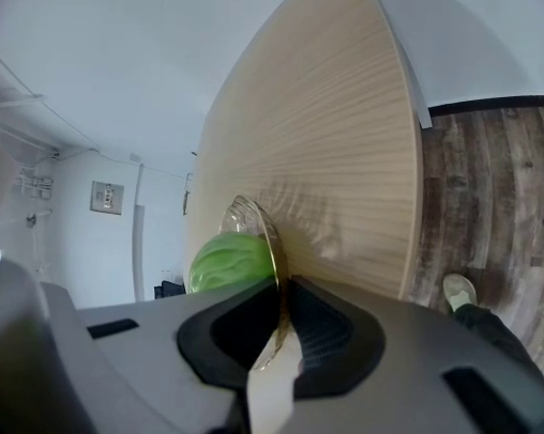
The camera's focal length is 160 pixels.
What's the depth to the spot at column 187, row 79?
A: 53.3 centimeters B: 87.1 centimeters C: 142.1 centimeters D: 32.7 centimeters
A: 53.3 centimeters

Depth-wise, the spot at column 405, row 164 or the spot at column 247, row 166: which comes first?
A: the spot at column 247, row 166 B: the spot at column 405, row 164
B: the spot at column 405, row 164

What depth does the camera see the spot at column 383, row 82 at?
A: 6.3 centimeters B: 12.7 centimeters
A: 6.3 centimeters

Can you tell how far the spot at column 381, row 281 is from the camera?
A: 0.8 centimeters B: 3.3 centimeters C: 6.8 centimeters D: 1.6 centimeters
C: 6.8 centimeters

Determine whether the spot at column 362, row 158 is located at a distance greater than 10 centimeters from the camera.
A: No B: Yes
A: No

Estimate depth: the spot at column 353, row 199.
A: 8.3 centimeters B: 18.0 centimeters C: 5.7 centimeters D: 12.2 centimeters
A: 8.3 centimeters

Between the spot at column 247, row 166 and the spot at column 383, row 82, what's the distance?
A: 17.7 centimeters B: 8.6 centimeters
A: 17.7 centimeters

